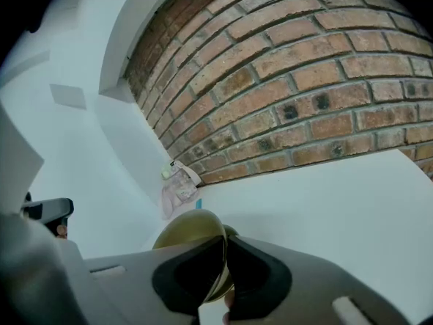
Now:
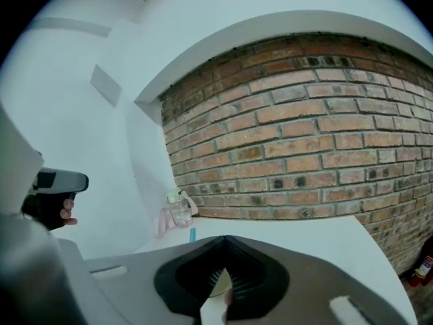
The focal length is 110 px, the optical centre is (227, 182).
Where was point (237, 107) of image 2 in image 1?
[201, 36]
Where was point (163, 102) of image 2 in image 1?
[129, 78]
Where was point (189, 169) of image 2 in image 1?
[175, 134]
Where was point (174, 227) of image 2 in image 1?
[180, 204]
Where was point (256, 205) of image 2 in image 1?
[267, 151]
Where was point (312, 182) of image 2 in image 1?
[338, 100]
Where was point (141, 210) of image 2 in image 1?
[142, 197]
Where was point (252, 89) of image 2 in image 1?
[213, 11]
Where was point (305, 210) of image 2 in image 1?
[337, 146]
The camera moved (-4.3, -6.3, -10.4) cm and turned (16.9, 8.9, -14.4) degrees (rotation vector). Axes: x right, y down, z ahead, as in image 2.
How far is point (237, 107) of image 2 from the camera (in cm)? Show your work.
In image 1: (201, 36)
Lens distortion: too large to triangulate
Estimated depth ≈ 35.7 cm
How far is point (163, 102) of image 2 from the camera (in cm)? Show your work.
In image 1: (129, 78)
Lens distortion: too large to triangulate
Estimated depth ≈ 47.8 cm
